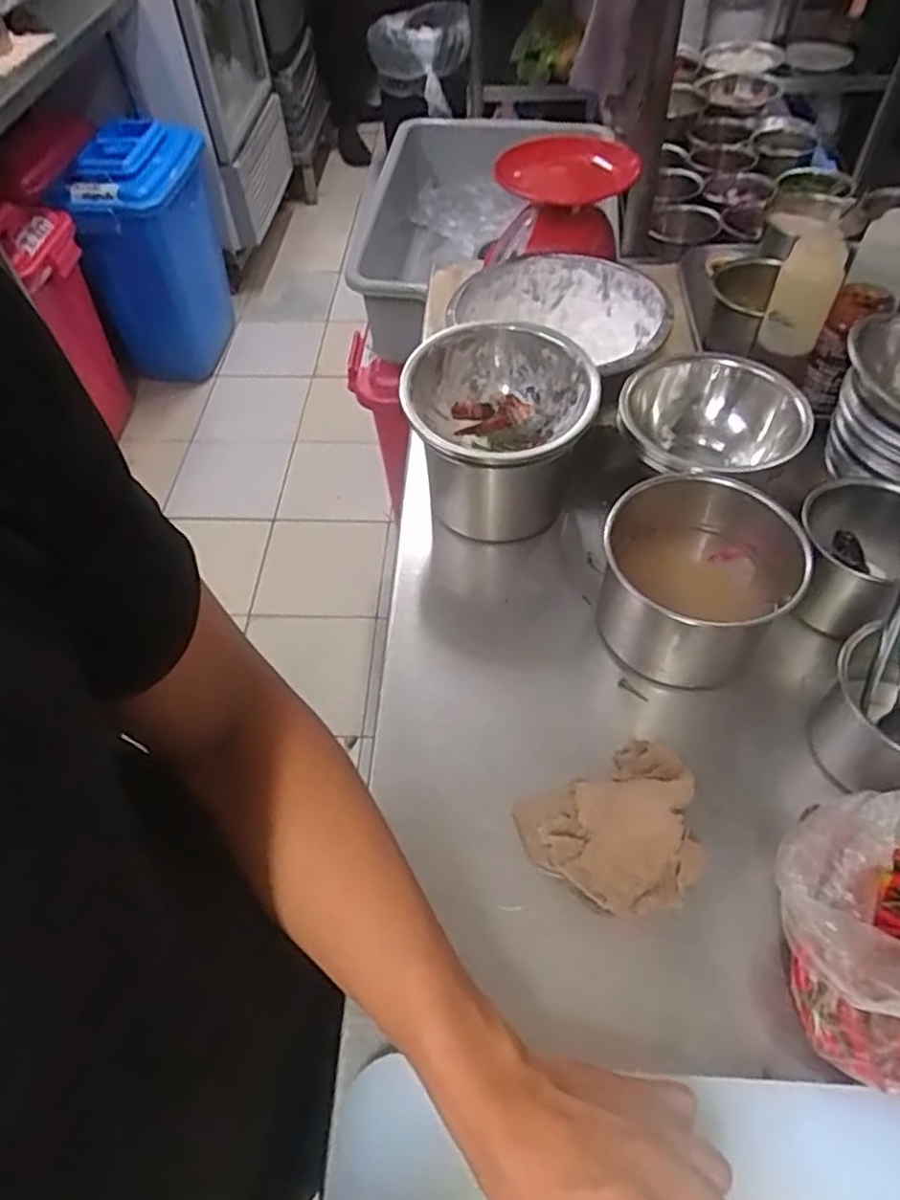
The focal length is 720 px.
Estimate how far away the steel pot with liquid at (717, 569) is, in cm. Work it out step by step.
Edges: (602, 580), (810, 580)
Real size ≈ 17.6 cm
Apparent size = 810 − 602 = 208 px
Distance from the camera = focal length × real size / apparent size = 720 × 17.6 / 208 = 60.9 cm
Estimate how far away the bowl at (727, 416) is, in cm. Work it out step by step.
Edges: (617, 407), (814, 424)
Real size ≈ 19.8 cm
Apparent size = √((814 − 617)² + (424 − 407)²) = 198 px
Distance from the camera = focal length × real size / apparent size = 720 × 19.8 / 198 = 72.0 cm
